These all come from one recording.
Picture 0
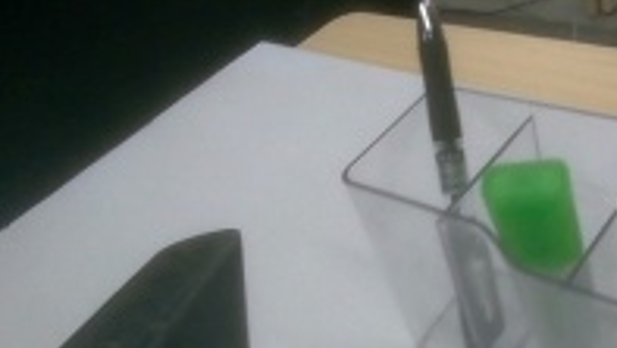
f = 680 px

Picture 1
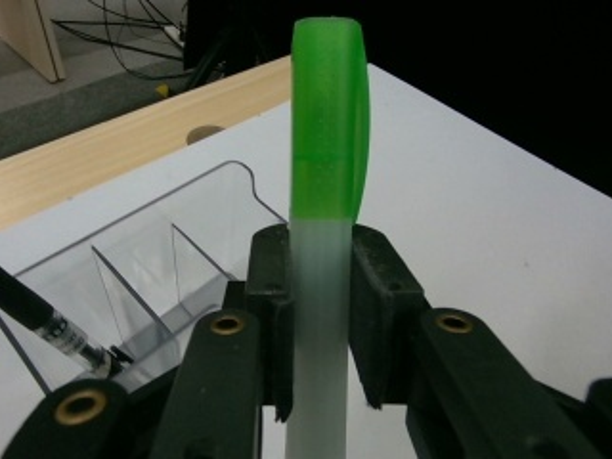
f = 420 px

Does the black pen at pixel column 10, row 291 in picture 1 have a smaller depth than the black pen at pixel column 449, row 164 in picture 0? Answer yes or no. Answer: Yes.
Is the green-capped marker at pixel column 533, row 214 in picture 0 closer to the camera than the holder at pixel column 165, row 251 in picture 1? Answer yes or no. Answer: Yes.
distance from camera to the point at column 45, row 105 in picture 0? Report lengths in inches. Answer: 47.3
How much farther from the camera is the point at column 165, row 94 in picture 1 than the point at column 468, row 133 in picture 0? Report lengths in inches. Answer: 52.4
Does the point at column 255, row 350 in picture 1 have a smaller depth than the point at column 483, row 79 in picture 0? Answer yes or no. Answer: Yes.
